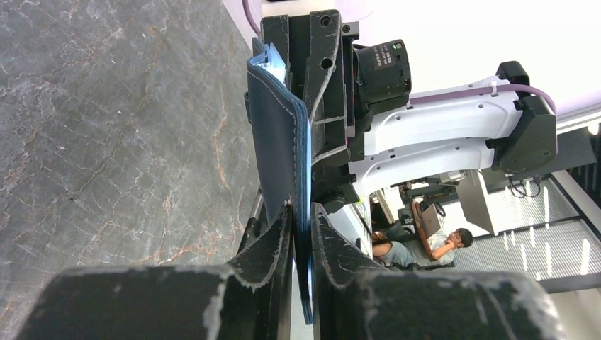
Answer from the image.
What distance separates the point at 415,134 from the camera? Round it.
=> 37 cm.
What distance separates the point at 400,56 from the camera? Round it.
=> 30 cm.
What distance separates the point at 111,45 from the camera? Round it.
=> 32 cm.
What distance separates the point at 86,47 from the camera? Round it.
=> 29 cm.
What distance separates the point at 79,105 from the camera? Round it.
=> 27 cm.
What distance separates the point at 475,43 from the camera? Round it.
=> 63 cm.
